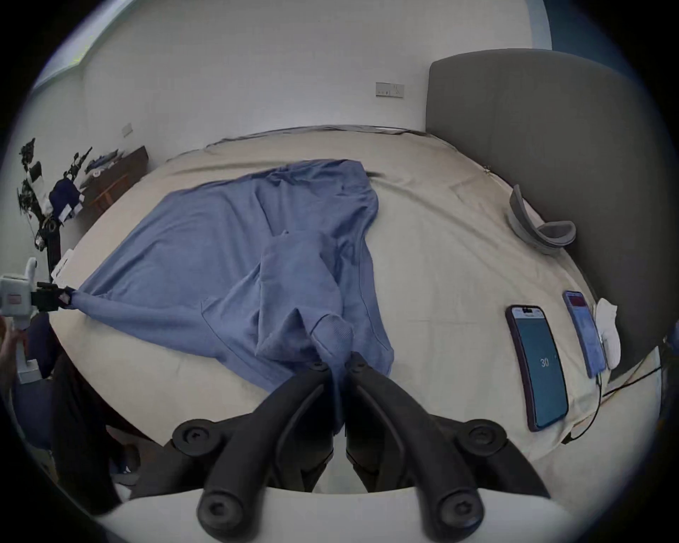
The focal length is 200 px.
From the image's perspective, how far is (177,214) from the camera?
380 millimetres

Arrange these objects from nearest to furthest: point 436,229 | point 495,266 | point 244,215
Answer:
point 495,266, point 436,229, point 244,215

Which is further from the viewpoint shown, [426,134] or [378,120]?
[378,120]

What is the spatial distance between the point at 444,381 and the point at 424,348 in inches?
1.54

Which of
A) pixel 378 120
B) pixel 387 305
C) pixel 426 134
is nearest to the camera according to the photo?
pixel 387 305

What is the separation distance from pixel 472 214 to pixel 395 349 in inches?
12.71

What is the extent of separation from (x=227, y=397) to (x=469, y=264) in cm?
33.4

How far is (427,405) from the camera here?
0.141 m

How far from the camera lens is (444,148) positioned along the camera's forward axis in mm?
721

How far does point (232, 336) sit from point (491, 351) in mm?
268

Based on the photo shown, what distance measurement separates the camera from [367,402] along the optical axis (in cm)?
6.7

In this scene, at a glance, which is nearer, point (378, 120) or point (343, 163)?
point (343, 163)

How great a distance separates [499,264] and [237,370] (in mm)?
369

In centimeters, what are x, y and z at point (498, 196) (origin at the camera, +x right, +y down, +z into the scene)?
(42.9, -20.3, 40.6)

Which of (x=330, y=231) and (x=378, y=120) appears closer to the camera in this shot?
(x=330, y=231)

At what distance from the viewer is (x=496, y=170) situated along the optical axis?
493mm

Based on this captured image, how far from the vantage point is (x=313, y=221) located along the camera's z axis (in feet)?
0.995

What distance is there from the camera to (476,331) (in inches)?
7.26

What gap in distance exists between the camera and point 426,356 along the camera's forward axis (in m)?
0.173

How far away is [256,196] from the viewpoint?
1.263 feet

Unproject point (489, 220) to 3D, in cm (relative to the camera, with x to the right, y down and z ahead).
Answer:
(29.8, -10.2, 32.1)

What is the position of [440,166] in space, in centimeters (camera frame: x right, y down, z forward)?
(31.4, -32.7, 51.9)

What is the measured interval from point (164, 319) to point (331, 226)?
0.260m
